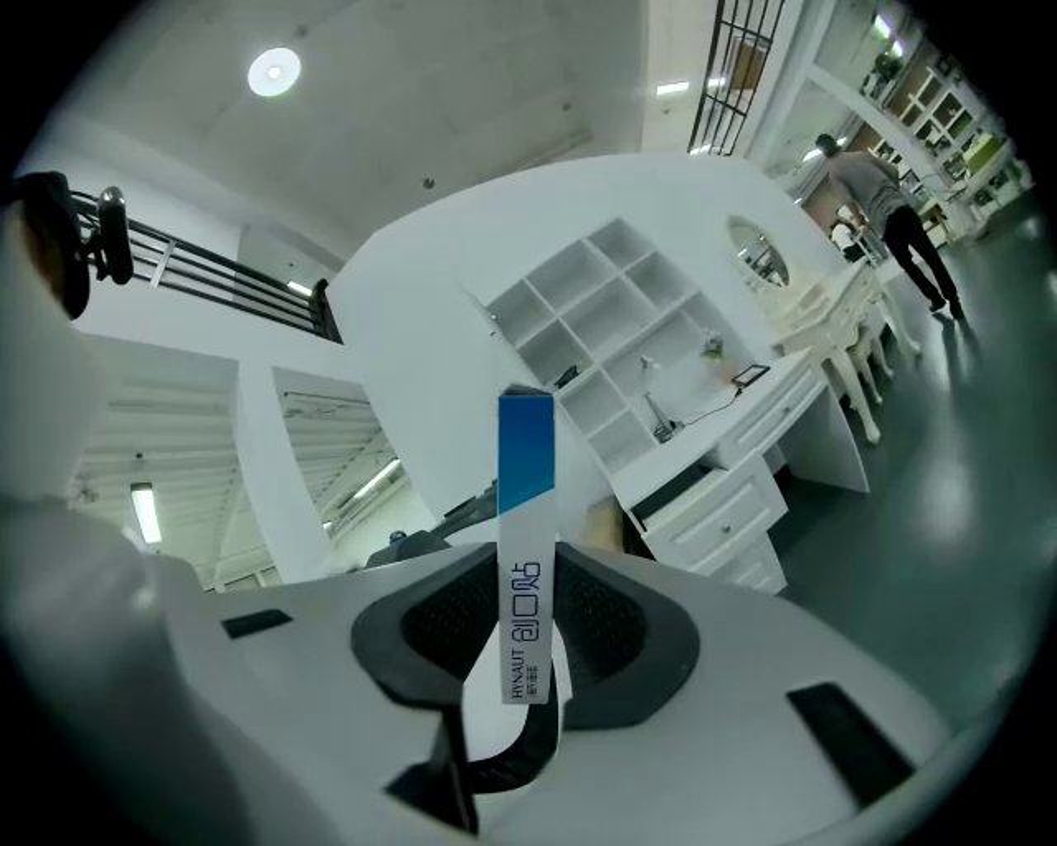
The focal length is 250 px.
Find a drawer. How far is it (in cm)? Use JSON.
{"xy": [714, 491], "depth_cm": 51.9}
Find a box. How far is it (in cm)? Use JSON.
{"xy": [526, 531], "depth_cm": 9.2}
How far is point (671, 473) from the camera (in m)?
0.74
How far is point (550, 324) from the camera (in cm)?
121.9
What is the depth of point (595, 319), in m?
1.37
